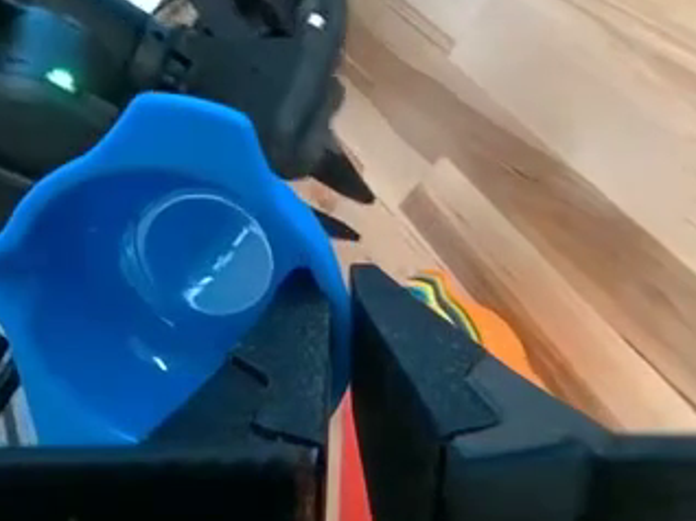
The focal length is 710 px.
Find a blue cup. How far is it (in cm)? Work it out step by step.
Position in the image: (123, 279)
Opposite edges: (12, 348), (309, 212)
Span in the image = sqrt((309 - 12)**2 + (348 - 212)**2) = 327 px
True span ~ 5.2 cm
Depth = focal length * true span / span in the image = 710 * 5.2 / 327 = 11.3 cm
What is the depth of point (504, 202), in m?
0.395
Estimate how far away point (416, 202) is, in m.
0.439
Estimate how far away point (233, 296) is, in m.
0.119
